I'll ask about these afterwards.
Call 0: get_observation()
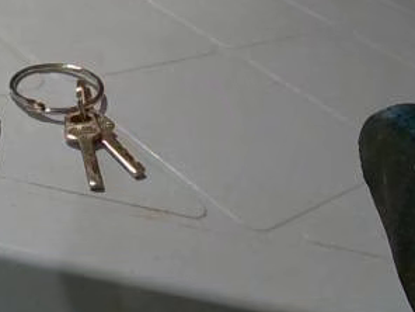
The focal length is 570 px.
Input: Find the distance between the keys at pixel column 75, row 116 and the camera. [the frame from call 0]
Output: 0.245 metres.
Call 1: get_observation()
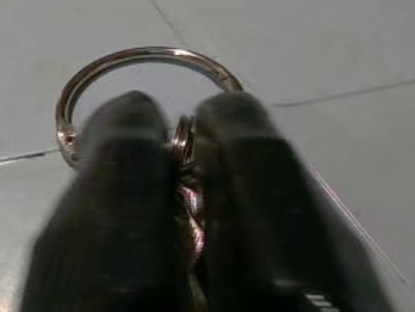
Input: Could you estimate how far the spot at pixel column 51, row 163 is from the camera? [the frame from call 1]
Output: 0.118 metres.
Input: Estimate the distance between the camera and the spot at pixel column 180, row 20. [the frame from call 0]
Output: 0.364 metres.
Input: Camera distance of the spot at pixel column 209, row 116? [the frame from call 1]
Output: 0.112 metres.
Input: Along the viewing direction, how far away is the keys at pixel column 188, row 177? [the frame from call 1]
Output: 0.104 metres.
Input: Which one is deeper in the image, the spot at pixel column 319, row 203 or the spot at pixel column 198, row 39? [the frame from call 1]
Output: The spot at pixel column 198, row 39.
